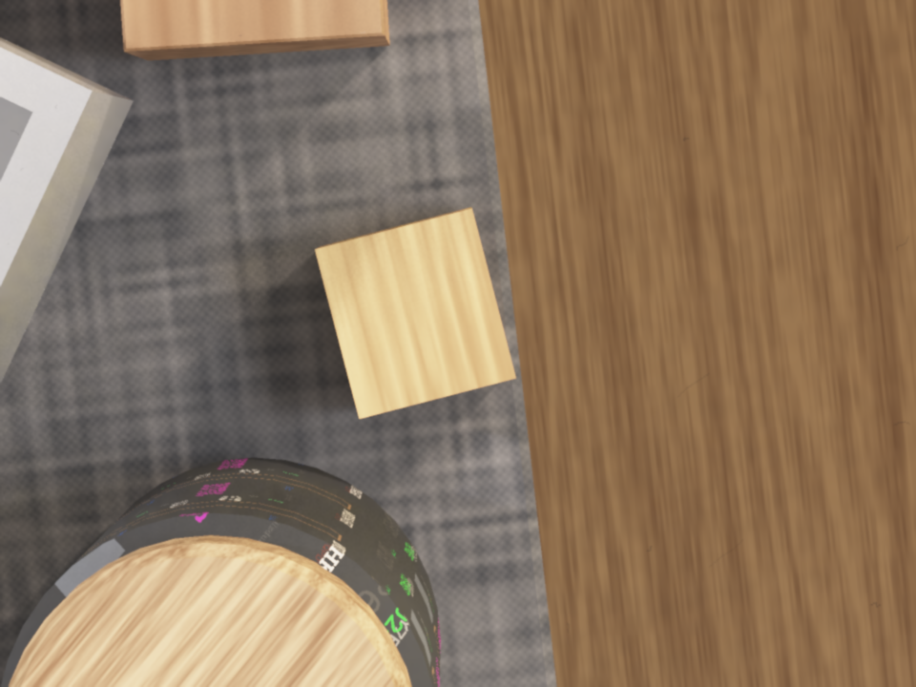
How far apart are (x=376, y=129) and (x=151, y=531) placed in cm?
13.9

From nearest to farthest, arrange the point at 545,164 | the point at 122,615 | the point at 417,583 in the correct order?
the point at 122,615
the point at 417,583
the point at 545,164

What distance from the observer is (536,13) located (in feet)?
5.150

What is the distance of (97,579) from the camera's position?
52.8 centimetres

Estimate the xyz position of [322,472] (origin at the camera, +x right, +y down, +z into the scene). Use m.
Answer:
(-0.027, 0.026, 0.651)

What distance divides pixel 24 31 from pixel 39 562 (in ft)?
0.350

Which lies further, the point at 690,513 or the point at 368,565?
the point at 690,513

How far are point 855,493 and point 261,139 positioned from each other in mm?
960

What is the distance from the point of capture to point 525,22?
157.0 centimetres

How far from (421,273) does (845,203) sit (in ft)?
3.169

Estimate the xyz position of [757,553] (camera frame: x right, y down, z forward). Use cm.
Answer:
(14.5, 10.2, 158.3)

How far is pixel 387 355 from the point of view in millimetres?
631

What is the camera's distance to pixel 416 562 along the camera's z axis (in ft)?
2.099

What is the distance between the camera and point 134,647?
1.730 feet

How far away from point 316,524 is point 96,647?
0.174 feet

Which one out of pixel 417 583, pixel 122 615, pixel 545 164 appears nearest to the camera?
pixel 122 615

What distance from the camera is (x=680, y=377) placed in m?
1.579

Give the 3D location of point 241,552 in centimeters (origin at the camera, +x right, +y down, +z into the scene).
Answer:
(-3.5, 3.4, 52.7)

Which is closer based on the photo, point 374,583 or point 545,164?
point 374,583

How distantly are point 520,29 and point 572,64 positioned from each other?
30 mm

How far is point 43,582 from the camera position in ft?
2.171

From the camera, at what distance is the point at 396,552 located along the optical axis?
61.1cm

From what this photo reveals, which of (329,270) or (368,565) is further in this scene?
(329,270)
